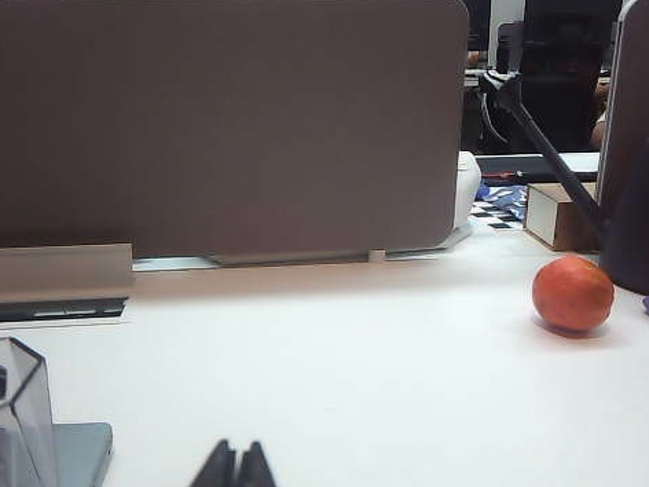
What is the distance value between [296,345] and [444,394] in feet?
0.51

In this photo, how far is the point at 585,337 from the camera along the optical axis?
2.142ft

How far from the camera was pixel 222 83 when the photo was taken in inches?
28.84

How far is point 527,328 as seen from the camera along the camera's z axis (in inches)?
26.46

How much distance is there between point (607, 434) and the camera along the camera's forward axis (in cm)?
50.0

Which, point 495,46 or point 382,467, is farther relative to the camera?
point 495,46

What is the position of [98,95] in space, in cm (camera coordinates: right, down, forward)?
(-26.5, -17.3, 71.8)

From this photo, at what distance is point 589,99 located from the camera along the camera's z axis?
3540 millimetres

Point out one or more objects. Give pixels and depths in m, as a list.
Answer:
- orange (571, 293): 0.635 m
- laptop (83, 454): 0.430 m

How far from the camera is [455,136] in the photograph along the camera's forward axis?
79.6 centimetres

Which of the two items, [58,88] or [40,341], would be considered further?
[58,88]

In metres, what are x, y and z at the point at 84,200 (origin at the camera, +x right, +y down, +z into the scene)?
(-0.297, -0.054, 0.762)

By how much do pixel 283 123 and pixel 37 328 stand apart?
363mm

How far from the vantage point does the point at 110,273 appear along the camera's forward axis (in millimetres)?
762

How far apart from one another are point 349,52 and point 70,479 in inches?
21.34

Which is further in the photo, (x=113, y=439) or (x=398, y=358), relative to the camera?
(x=398, y=358)

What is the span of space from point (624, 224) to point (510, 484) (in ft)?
1.46

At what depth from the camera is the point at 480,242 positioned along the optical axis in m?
0.93
